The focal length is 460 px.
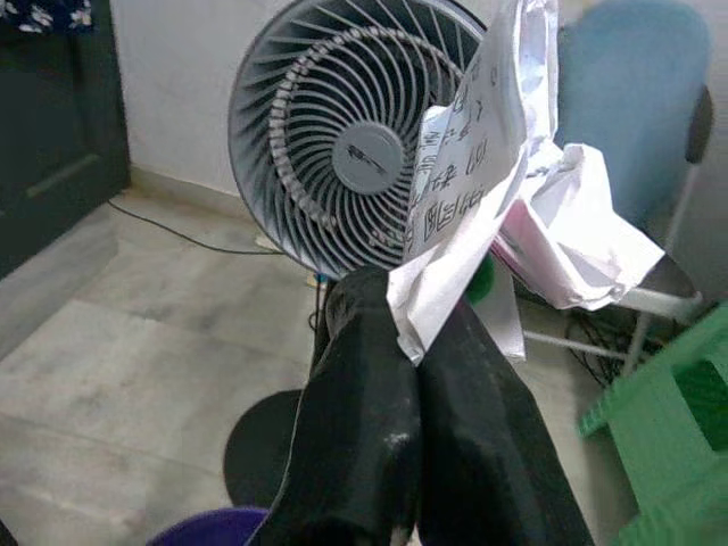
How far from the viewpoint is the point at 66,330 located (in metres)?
0.956

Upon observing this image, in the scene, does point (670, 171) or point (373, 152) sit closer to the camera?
point (373, 152)

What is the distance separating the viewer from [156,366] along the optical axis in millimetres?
933

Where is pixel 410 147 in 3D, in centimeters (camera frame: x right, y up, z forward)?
(3.7, 9.8, 37.0)

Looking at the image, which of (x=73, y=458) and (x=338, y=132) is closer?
(x=338, y=132)

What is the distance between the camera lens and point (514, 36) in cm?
7.8

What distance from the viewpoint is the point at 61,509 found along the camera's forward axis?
2.419 ft

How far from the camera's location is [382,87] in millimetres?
359

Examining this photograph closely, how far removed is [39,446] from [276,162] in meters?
0.738

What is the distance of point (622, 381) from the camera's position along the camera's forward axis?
3.053ft

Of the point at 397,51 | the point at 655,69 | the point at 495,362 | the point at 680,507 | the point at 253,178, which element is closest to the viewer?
the point at 495,362

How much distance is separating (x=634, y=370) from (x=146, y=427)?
1.005 m

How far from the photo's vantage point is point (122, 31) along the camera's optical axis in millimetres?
1143

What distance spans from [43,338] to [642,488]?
1.176 m

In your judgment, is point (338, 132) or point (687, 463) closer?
point (338, 132)

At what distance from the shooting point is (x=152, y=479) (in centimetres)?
78.4

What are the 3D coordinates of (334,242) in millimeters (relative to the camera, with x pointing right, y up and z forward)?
(-27, 25, 433)

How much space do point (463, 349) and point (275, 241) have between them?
38.3cm

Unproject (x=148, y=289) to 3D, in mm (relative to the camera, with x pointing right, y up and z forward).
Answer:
(-509, -48, 1086)

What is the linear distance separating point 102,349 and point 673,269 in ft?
3.780

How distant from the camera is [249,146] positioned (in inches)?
15.53

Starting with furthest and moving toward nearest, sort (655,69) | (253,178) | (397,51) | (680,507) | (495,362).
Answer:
(655,69)
(680,507)
(253,178)
(397,51)
(495,362)

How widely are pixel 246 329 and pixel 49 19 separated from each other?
702 mm
